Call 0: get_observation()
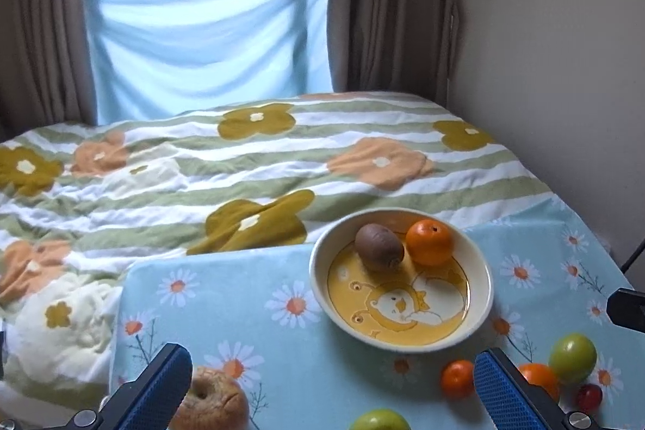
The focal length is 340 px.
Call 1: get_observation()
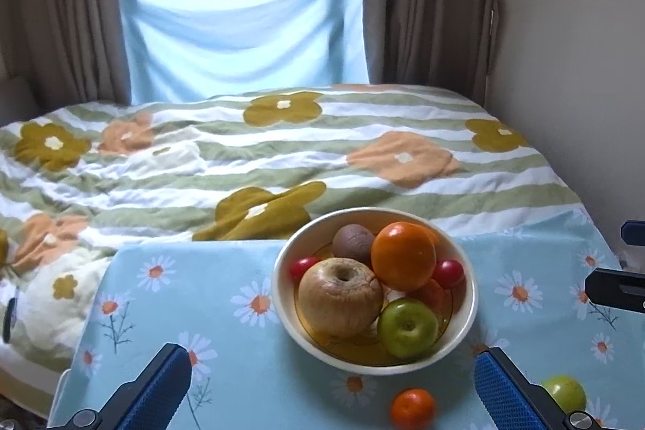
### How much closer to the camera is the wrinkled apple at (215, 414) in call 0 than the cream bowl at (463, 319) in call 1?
0.079 m

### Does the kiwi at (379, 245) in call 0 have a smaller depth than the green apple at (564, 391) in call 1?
no

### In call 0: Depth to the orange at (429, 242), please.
about 0.359 m

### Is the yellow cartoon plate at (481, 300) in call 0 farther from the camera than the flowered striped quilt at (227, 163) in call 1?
no

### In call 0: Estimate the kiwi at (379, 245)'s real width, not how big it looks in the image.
about 0.049 m

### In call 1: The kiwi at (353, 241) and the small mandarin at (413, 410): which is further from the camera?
the kiwi

